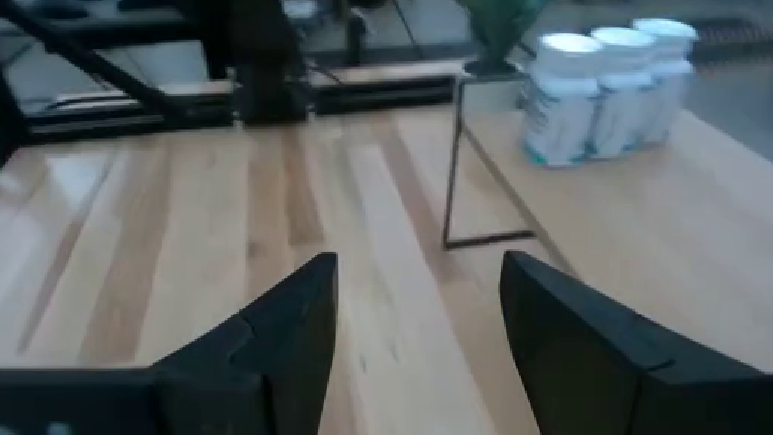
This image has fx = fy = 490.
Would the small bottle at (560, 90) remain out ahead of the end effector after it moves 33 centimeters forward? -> no
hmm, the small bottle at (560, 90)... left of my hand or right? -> Confirmed: right.
